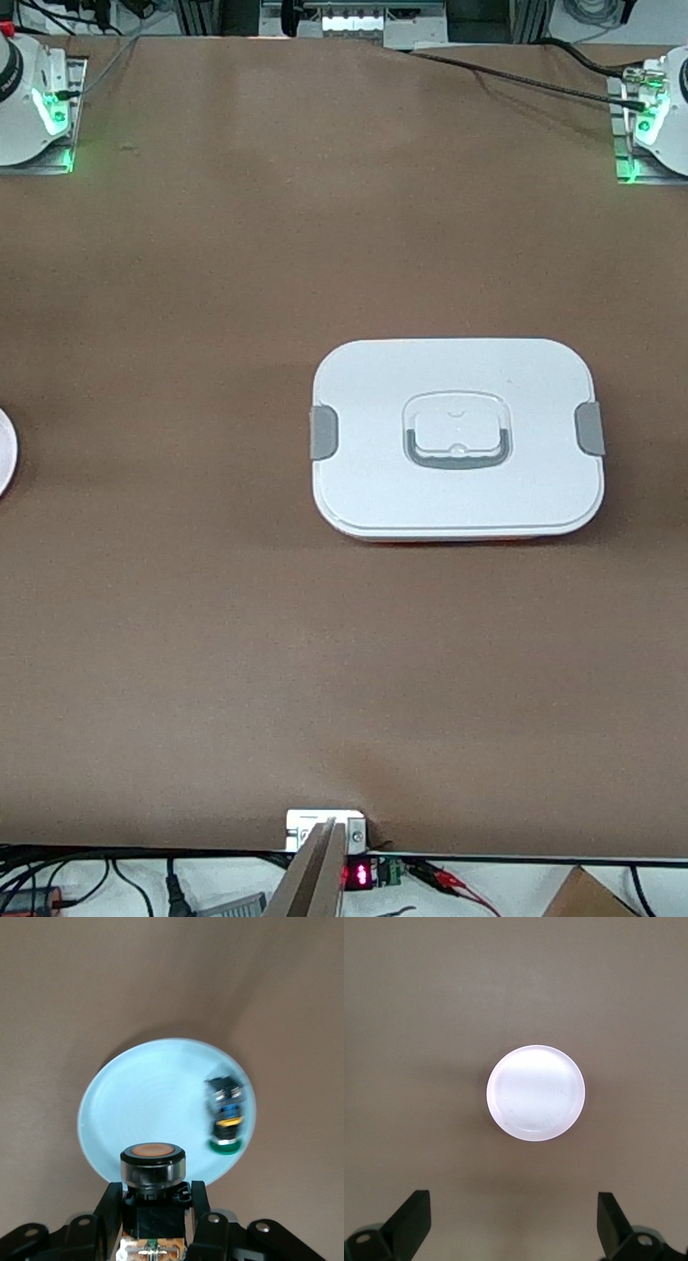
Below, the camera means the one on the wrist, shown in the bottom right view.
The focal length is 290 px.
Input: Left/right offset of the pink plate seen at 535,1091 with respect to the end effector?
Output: 0.6in right
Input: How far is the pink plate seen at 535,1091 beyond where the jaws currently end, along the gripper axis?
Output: 15.2in
